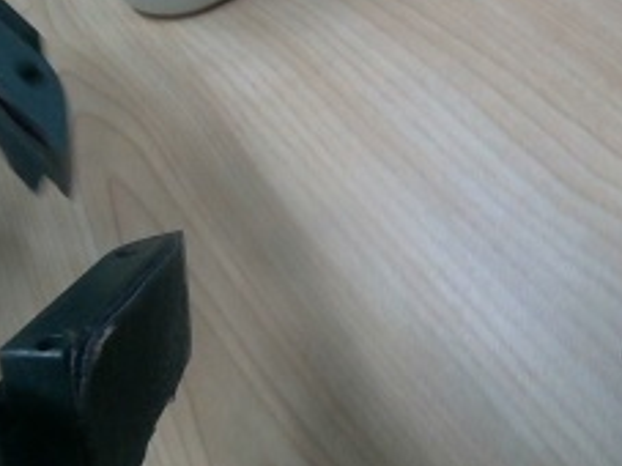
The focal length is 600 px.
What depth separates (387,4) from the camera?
0.731 feet

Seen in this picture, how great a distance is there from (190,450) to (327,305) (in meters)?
0.048

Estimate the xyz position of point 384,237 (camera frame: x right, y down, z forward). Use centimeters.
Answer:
(2.1, 0.1, 16.2)

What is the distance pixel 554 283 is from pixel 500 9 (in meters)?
0.113

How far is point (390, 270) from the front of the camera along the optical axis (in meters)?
0.156

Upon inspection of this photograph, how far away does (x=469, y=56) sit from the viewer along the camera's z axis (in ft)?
0.651

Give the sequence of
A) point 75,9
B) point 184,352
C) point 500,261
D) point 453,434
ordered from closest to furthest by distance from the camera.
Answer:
point 184,352, point 453,434, point 500,261, point 75,9

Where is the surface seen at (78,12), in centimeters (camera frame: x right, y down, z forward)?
(-9.7, -9.2, 25.7)

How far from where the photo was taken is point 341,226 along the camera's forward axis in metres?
0.167

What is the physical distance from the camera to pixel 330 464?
0.130 m

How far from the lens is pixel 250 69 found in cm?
21.5

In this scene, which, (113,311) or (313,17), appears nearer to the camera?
(113,311)

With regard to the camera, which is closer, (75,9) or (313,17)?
(313,17)

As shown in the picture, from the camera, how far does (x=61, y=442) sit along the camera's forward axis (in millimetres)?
67

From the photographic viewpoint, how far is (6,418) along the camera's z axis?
67 millimetres

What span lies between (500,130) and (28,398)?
150mm

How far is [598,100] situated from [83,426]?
0.557 ft

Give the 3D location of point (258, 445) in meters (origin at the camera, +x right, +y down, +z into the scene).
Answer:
(-0.012, 0.049, 0.136)

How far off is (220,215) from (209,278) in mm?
22

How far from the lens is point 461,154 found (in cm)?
17.4

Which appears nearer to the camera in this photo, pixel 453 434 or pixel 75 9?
pixel 453 434

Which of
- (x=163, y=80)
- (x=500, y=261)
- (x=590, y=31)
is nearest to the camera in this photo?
(x=500, y=261)

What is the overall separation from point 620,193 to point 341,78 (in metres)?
0.097
